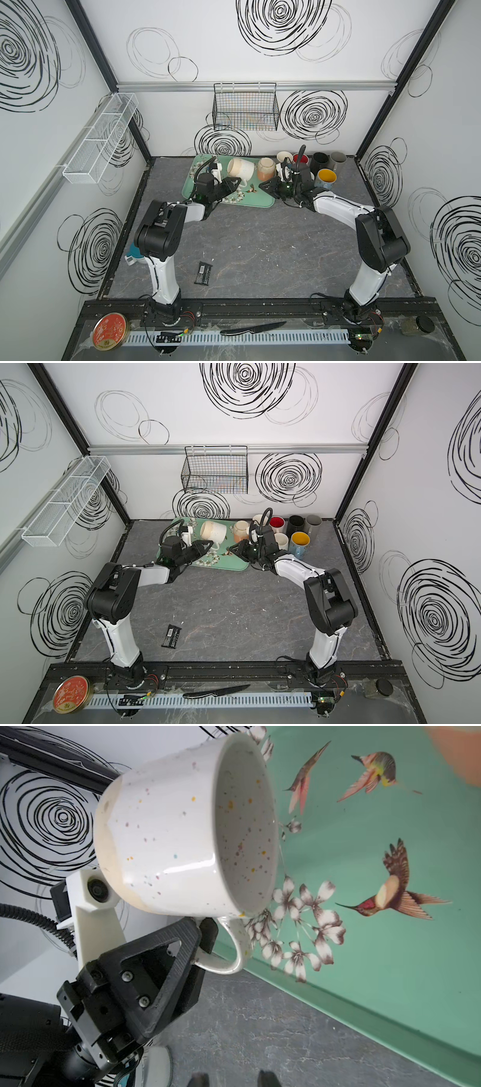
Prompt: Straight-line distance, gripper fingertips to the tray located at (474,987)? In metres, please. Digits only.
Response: 0.160

